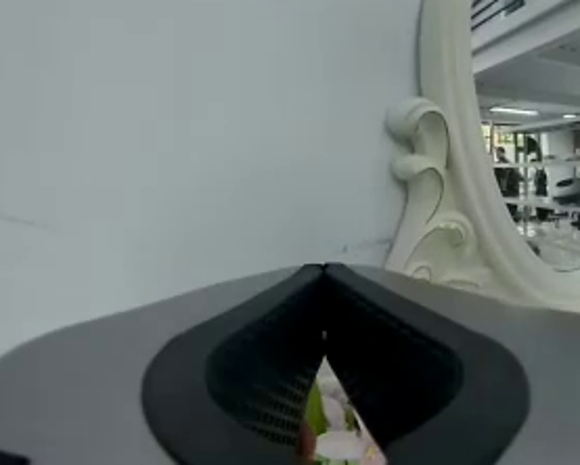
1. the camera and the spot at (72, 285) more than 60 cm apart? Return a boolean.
False
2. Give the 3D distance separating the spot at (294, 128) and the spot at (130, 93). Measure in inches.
7.6 in
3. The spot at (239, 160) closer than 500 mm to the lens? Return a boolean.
True
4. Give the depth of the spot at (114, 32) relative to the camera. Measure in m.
0.296 m
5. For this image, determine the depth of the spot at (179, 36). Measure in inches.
12.0 in
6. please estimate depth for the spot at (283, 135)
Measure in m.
0.340 m
